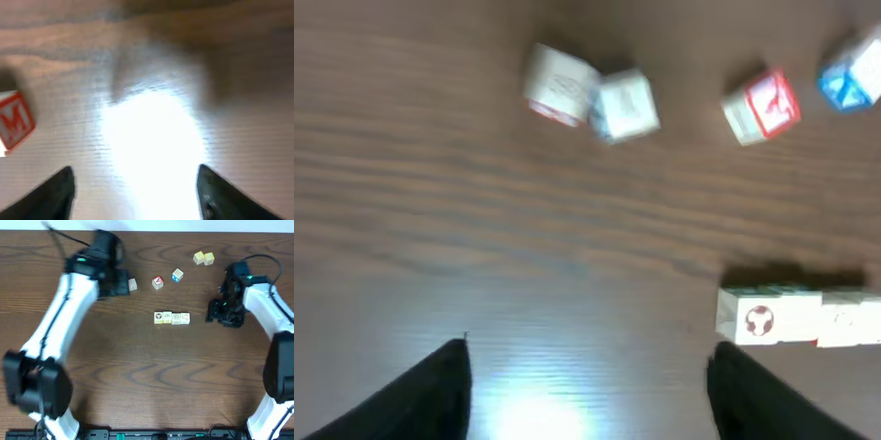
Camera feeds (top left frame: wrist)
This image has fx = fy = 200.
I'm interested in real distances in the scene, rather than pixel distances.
* **direct distance the spot at pixel (274, 165)–the spot at pixel (12, 119):** 16.8 centimeters.
* **the spot at pixel (171, 20) distance from viewpoint:** 10.1 centimeters.
* **the spot at pixel (70, 16) depth from viewpoint:** 10.5 centimeters.
* **nearer of the spot at pixel (34, 166) and the spot at pixel (159, 120):** The spot at pixel (159, 120).
